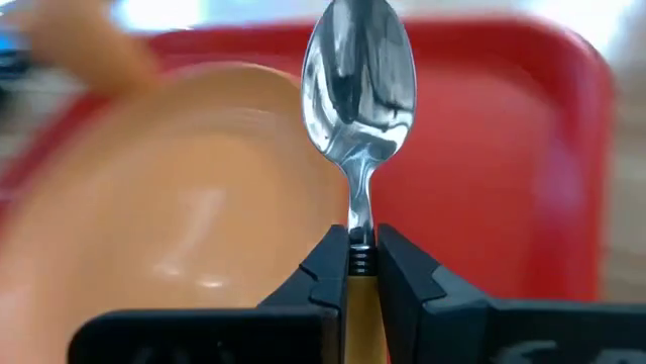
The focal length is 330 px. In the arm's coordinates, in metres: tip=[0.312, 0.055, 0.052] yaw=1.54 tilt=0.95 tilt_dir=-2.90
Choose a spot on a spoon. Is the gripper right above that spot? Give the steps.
Spoon: pixel (358, 81)
Spot straight below the gripper: (360, 239)
Gap right in the picture ≈ 0.010 m
Gap up in the picture ≈ 0.042 m
Picture right, in the arm's axes = (cos(yaw), sin(yaw)) = (cos(1.54), sin(1.54)) = (0.031, 1.000)
Picture up, in the arm's axes = (-sin(yaw), cos(yaw)) = (-1.000, 0.031)
Move = gap right × picture right + gap up × picture up = 0.010 × (0.031, 1.000) + 0.042 × (-1.000, 0.031) = (-0.042, 0.011) m
New position = tip + move = (0.312, 0.055) + (-0.042, 0.011) = (0.270, 0.066) m
Distance to move = √((-0.042)² + 0.011²) = 0.043 m
Lined up (within 0.02 m)? 0.043 ≥ 0.02, so no
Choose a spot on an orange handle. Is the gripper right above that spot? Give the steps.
Orange handle: pixel (364, 322)
Spot straight below the gripper: (360, 239)
Gap right in the picture ≈ 0.002 m
Gap up in the picture ≈ -0.027 m
Picture right, in the arm's axes = (cos(yaw), sin(yaw)) = (cos(1.54), sin(1.54)) = (0.031, 1.000)
Picture up, in the arm's axes = (-sin(yaw), cos(yaw)) = (-1.000, 0.031)
Move = gap right × picture right + gap up × picture up = 0.002 × (0.031, 1.000) + (-0.027) × (-1.000, 0.031) = (0.027, 0.001) m
New position = tip + move = (0.312, 0.055) + (0.027, 0.001) = (0.339, 0.056) m
Distance to move = √(0.027² + 0.001²) = 0.027 m
Lined up (within 0.02 m)? 0.027 ≥ 0.02, so no
